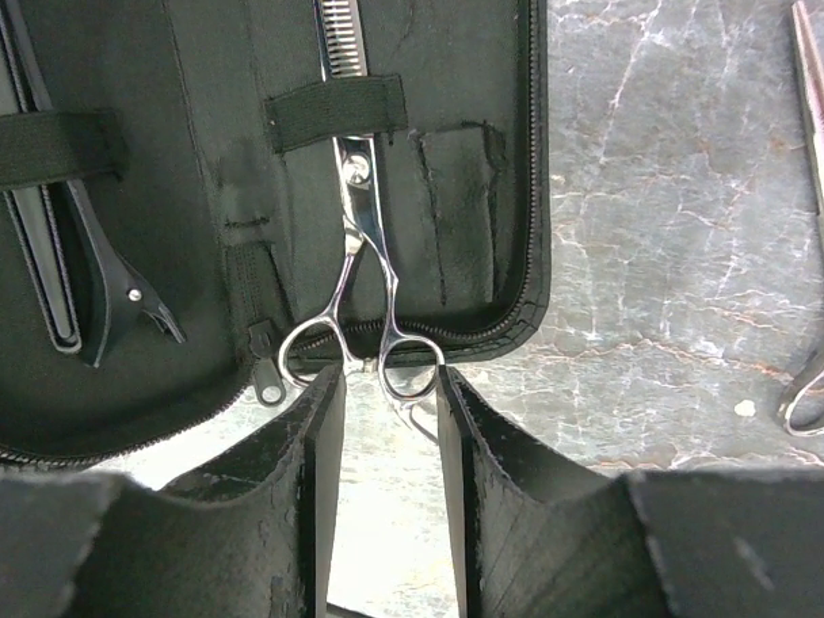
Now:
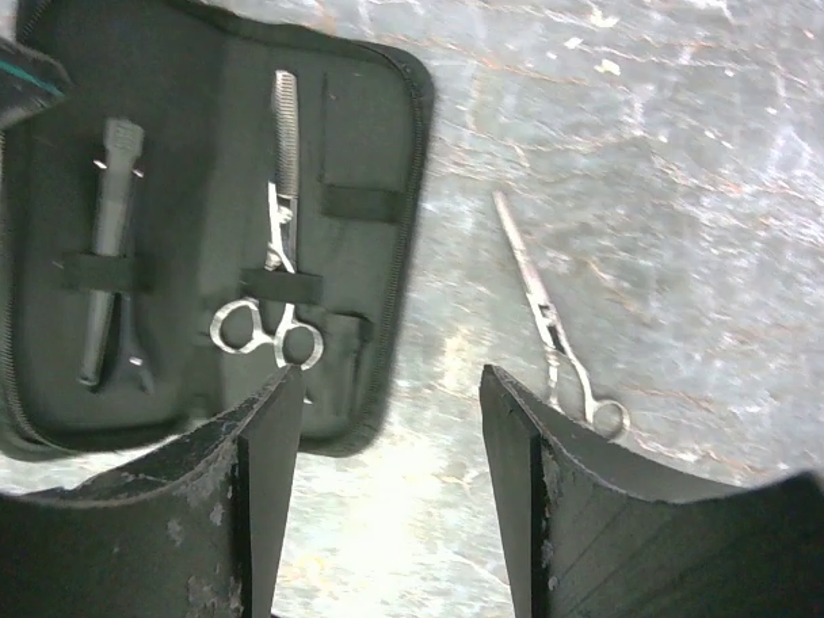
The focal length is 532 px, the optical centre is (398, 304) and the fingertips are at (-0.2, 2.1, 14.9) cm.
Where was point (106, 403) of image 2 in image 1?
[112, 369]
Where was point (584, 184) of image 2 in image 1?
out of view
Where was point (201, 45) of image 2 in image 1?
out of view
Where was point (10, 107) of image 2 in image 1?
out of view
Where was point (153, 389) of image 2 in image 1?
[180, 331]
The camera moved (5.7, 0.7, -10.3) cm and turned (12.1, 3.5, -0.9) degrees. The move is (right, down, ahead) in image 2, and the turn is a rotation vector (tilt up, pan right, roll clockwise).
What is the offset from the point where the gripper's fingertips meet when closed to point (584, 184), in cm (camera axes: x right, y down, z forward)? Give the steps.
In image 1: out of view, so can't triangulate
Depth by eye ≈ 28.1 cm
Right of the camera = (x - centre x) * depth / focal length = (584 - 398) * 28.1 / 532 = 9.8 cm
Down from the camera = (y - centre y) * depth / focal length = (184 - 304) * 28.1 / 532 = -6.3 cm
From the fingertips = (right, down, depth) - fingertips = (9.8, -6.3, 28.1) - (-0.2, 2.1, 14.9) = (10.0, -8.4, 13.2) cm
Between the fingers? no
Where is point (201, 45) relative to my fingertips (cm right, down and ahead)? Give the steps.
In image 1: out of view, so can't triangulate
Depth by eye ≈ 26.9 cm
Right of the camera ≈ -10.1 cm
Down from the camera ≈ -13.3 cm
From the fingertips = (right, down, depth) - fingertips = (-10.1, -13.3, 26.9) - (-0.2, 2.1, 14.9) = (-9.9, -15.4, 12.0) cm
Between the fingers? no
